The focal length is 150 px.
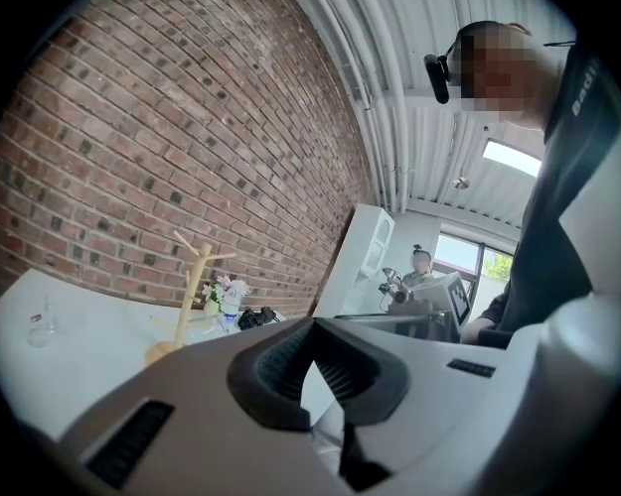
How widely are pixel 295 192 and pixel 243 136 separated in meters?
0.424

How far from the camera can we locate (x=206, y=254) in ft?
0.926

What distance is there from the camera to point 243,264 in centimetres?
72.3

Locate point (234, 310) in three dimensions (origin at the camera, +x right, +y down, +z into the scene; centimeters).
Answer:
(-27.6, 22.7, 49.1)

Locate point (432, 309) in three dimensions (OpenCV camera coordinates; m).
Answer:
(0.147, 0.074, 0.143)

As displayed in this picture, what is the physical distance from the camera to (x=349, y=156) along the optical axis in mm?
1253

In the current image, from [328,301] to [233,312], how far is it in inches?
40.72

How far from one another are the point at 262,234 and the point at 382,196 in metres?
2.295

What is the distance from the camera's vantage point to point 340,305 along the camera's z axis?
4.335ft

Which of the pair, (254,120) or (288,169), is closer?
(254,120)

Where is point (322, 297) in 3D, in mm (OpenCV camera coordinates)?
(116, 483, 1423)

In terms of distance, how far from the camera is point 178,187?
0.403 metres

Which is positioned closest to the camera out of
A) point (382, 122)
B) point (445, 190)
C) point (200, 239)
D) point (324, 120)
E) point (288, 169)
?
point (200, 239)

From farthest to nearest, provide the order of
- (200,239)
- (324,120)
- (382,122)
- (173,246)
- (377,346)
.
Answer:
(382,122)
(324,120)
(200,239)
(173,246)
(377,346)

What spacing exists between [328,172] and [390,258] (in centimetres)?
196.3

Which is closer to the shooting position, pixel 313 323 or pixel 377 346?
pixel 377 346

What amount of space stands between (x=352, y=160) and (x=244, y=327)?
5.190 ft

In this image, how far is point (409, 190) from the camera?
2334mm

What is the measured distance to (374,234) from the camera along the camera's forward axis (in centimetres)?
139.7

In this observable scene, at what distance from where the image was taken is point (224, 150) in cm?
48.3

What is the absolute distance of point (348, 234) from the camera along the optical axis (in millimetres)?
1495

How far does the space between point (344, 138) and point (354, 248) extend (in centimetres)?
101.6

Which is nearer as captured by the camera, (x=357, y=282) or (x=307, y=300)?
(x=307, y=300)
